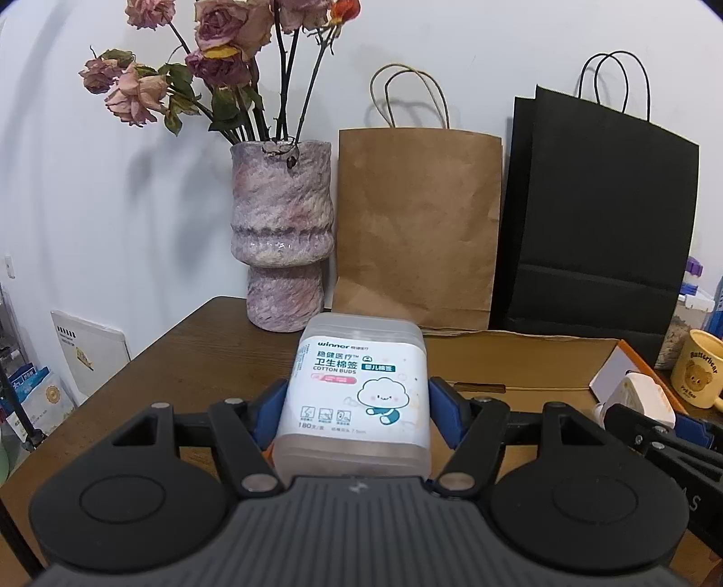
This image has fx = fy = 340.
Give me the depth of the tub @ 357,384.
11.7 centimetres
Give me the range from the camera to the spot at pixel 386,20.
35.5 centimetres
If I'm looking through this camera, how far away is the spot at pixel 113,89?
23.4 centimetres
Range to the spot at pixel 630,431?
13.3 centimetres
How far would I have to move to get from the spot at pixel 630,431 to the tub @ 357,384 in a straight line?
15.9 centimetres
